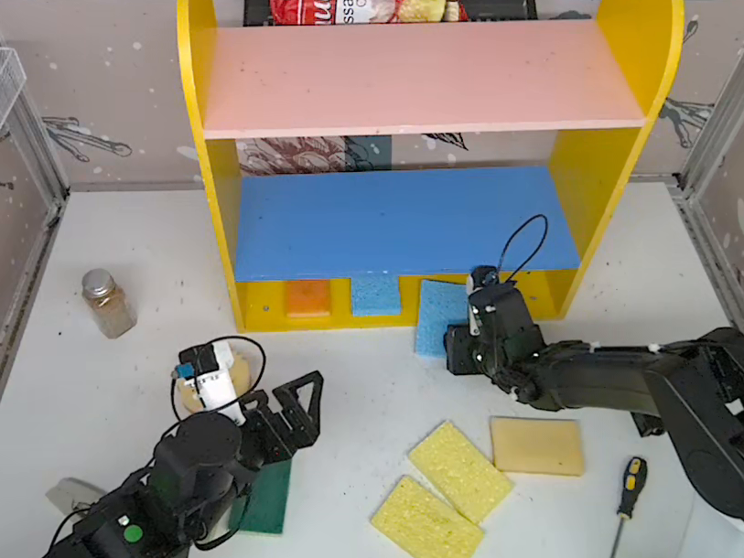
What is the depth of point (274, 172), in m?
1.260
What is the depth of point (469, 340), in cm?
90.6
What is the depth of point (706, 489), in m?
0.522
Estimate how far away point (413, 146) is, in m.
1.225
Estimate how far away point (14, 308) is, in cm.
112.5
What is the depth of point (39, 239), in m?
1.219
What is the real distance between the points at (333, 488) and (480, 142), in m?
0.670
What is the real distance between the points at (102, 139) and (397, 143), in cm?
53.5
